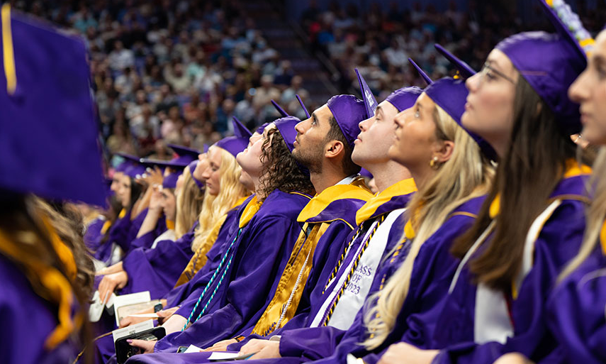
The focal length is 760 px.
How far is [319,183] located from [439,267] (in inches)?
64.7

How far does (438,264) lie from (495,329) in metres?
0.32

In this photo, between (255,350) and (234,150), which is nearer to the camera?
(255,350)

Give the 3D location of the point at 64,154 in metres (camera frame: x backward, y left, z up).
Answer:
(-1.45, 0.46, 0.05)

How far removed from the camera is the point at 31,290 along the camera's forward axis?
1.41m

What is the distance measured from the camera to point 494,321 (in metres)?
2.05

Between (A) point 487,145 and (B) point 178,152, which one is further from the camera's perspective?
(B) point 178,152

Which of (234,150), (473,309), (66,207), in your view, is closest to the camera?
(473,309)

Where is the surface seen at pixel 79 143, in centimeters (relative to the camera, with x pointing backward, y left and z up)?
(-150, 44, 8)

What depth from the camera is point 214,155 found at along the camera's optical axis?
5.42m

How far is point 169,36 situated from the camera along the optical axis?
1748 centimetres

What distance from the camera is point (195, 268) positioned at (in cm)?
516

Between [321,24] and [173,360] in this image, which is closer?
[173,360]

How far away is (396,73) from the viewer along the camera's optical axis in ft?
53.6

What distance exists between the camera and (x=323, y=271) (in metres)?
3.34

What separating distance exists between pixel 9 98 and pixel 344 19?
18449mm

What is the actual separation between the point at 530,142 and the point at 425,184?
573 mm

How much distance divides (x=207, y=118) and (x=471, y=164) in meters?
11.7

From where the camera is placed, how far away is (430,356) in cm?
212

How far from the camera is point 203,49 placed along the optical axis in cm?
1731

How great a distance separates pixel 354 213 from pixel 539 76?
144 centimetres

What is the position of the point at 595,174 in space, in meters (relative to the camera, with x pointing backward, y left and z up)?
(-1.96, -0.75, 0.02)

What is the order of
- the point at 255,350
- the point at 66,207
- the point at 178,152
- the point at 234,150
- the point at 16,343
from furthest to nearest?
the point at 178,152
the point at 234,150
the point at 66,207
the point at 255,350
the point at 16,343
